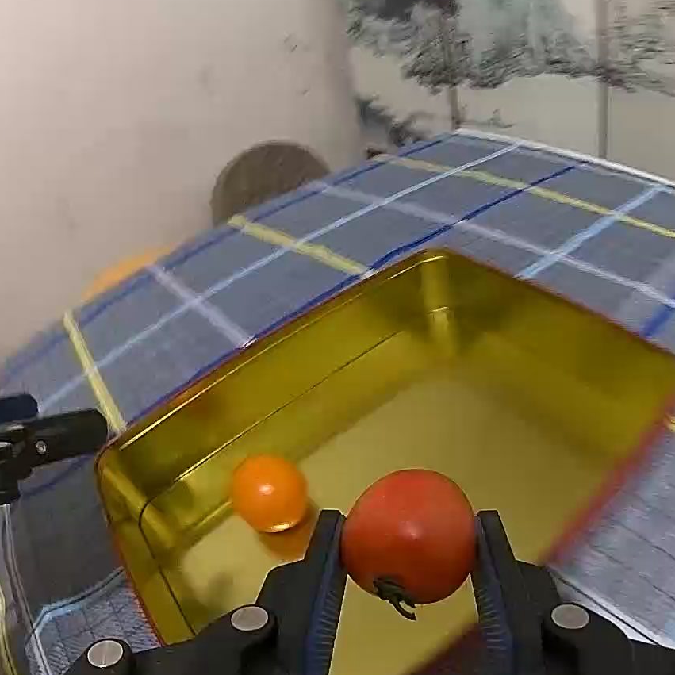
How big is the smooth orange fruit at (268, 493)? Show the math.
Real span ≈ 3.5 cm
Edge pixels: (262, 455), (274, 532)
Span in the image = sqrt((274 - 262)^2 + (532 - 455)^2) = 78 px
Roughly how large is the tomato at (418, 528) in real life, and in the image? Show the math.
Real span ≈ 3.1 cm
Edge pixels: (373, 594), (452, 481)
Span in the image = sqrt((452 - 373)^2 + (594 - 481)^2) = 138 px
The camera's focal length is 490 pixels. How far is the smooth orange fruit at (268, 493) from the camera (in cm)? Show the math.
Depth = focal length * real span / span in the image = 490 * 3.5 / 78 = 22.0 cm
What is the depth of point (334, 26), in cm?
137.1
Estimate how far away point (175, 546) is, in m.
0.220
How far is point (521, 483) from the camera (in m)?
0.223
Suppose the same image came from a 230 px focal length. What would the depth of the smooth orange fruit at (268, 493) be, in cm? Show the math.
Depth = focal length * real span / span in the image = 230 * 3.5 / 78 = 10.3 cm
